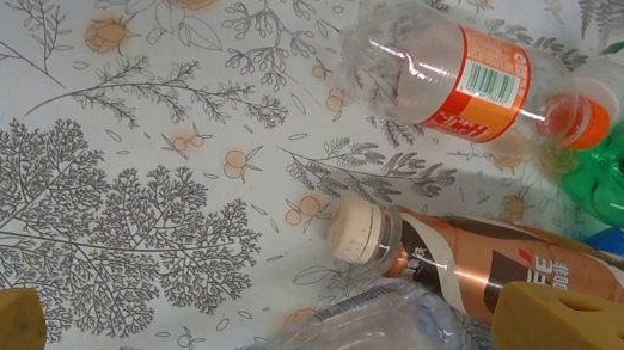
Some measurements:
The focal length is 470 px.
how far left-right is the brown bottle @ [464, 258] relative to the hand
Report lengths in millimetres. Answer: right by 97
Is the green bottle @ [605, 184] right of the gripper or left of it? Answer: right
Going 50 mm along the direction the fingers point: short of the brown bottle @ [464, 258] still? Answer: yes
